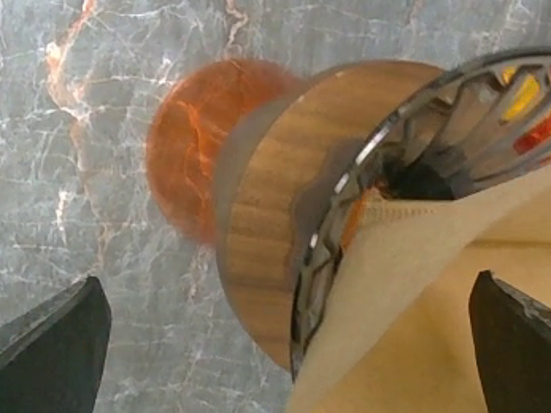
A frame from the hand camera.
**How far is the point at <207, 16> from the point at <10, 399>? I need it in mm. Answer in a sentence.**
The distance is about 238 mm.

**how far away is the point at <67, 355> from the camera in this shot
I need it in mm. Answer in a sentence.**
The camera is 122 mm from the point at <67, 355>.

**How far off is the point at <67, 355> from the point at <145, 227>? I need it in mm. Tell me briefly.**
About 199 mm.

